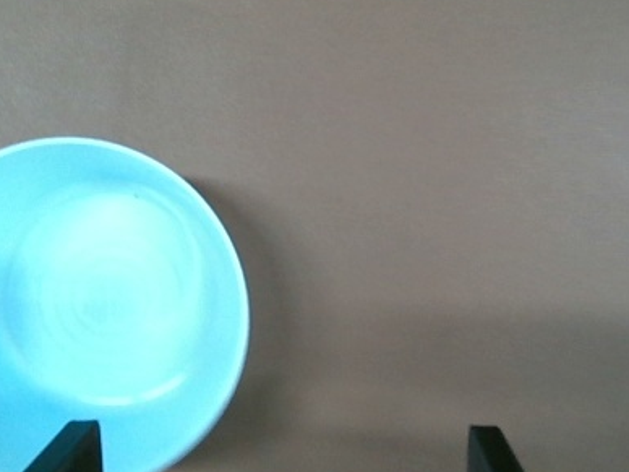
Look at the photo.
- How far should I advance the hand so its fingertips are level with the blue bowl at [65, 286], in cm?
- Roughly 8.6cm.
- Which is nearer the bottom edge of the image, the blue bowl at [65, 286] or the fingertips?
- The fingertips.
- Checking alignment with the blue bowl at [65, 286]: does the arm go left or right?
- Left.
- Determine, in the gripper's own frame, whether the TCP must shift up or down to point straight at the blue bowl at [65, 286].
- Up.
